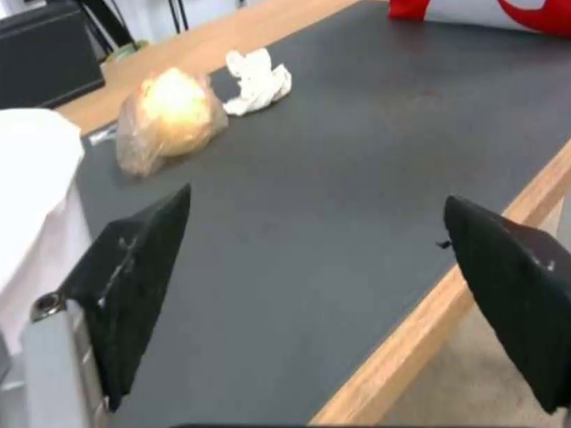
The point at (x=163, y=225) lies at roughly 0.104 meters from the camera.
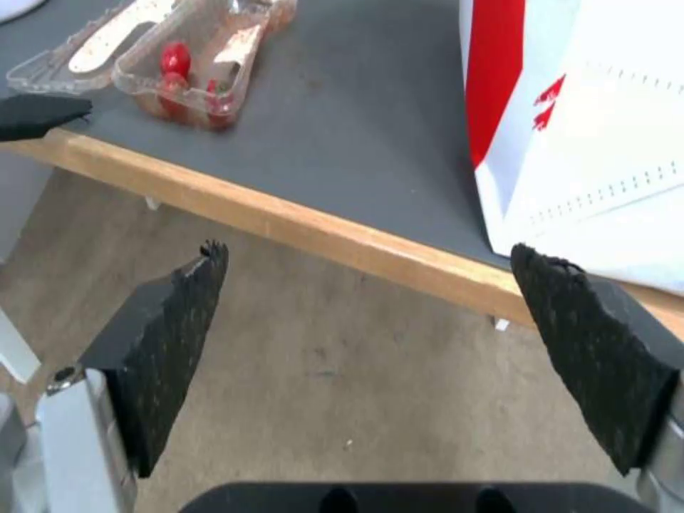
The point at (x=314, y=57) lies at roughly 0.365 meters from the camera.
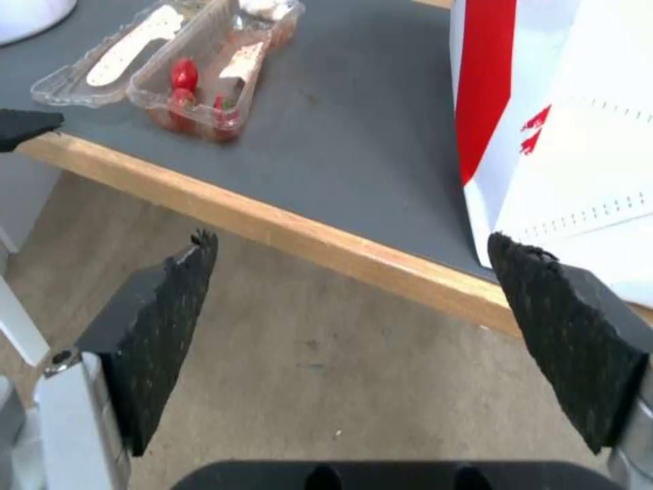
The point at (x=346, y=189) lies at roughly 0.276 meters from the camera.
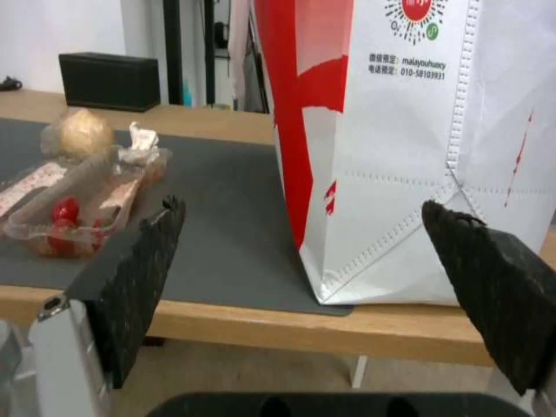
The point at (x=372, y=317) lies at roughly 0.261 meters from the camera.
